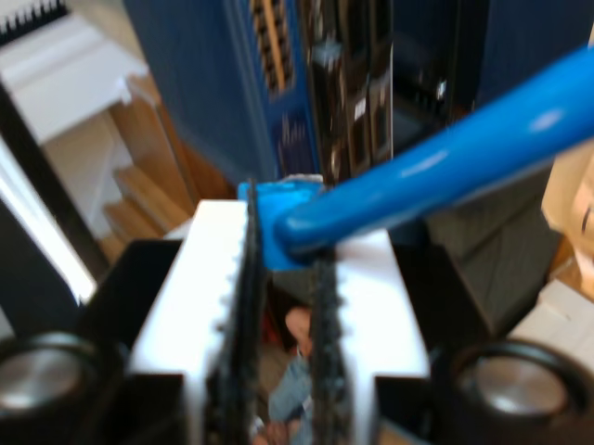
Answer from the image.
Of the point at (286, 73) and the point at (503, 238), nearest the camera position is the point at (286, 73).
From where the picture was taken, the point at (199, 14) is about 42.8 centimetres away.
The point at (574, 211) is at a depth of 51.3 centimetres.
